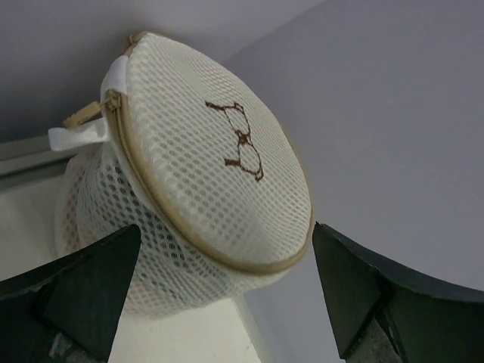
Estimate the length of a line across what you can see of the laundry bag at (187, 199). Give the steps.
True span: about 13.3 cm
Endpoints: (82, 109), (278, 278)
Span in pixels = sqrt((278 - 82)^2 + (278 - 109)^2) = 259 px
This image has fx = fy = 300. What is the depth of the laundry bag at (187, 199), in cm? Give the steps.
Depth = focal length * true span / span in pixels = 300 * 13.3 / 259 = 15.4 cm
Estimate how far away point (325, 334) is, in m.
0.34
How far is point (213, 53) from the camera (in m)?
0.26
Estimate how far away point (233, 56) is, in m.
0.28
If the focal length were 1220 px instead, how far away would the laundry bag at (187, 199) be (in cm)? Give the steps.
Depth = focal length * true span / span in pixels = 1220 * 13.3 / 259 = 62.6 cm
